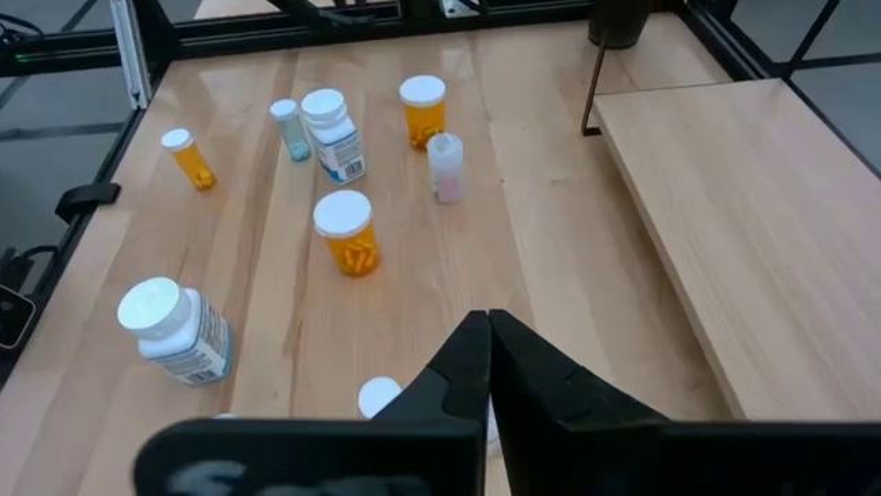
Using the camera on my hand, how far up or down is the bottle seen at x=182, y=331 from where I point? Use cm. Spell it out. Answer: down: ten centimetres
how far do the fingers have to go forward to get to the bottle seen at x=182, y=331
Use cm. Spell it out. Answer: sixteen centimetres
How far should you strafe to line up with the bottle seen at x=182, y=331? Use cm. Spell it out. Answer: left: eighteen centimetres
Is the white cap seen at x=344, y=211 located at the right of the gripper, in this picture? (Y/N) Answer: N
how far do the fingers have to go forward to get to the white cap seen at x=344, y=211
Use cm. Spell it out. Answer: twenty-four centimetres
